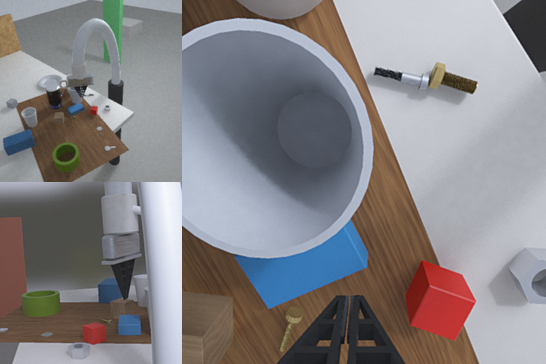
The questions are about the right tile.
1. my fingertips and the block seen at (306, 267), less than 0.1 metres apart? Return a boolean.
True
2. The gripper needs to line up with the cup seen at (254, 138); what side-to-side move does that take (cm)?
5.3 left
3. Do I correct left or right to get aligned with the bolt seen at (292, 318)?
left
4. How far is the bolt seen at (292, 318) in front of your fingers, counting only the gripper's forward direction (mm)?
62
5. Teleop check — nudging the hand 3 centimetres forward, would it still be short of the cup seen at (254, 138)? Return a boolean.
True
